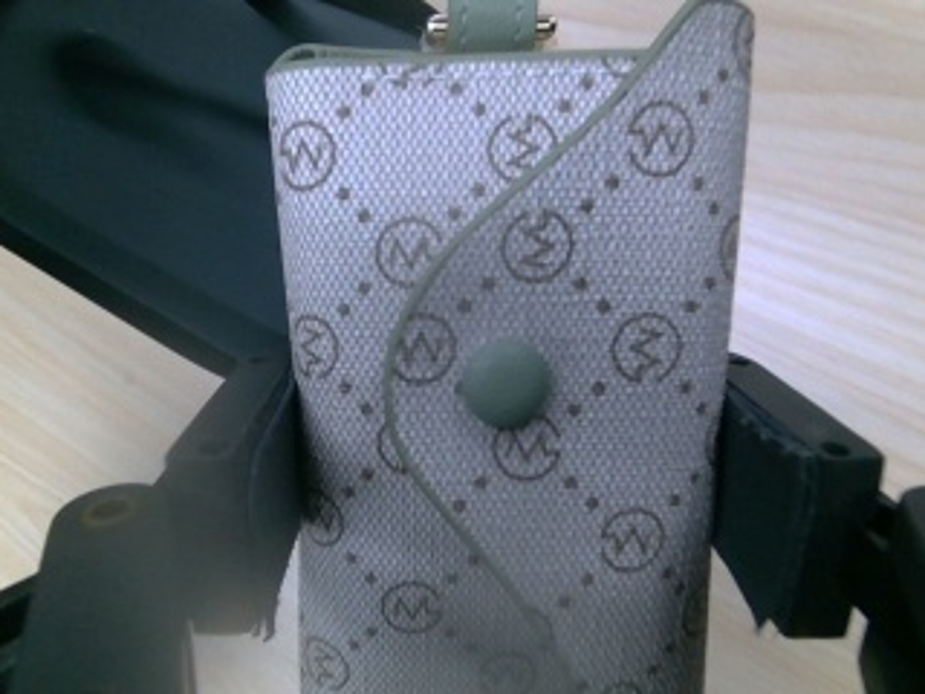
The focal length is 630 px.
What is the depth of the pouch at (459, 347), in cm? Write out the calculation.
Real span ≈ 5.4 cm
Opposite edges: (293, 347), (724, 347)
Apparent span = 724 - 293 = 431 px
Distance = focal length × real span / apparent span = 630 × 5.4 / 431 = 7.9 cm
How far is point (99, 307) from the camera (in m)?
0.28
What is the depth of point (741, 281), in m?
0.20
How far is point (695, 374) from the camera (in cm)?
7.5
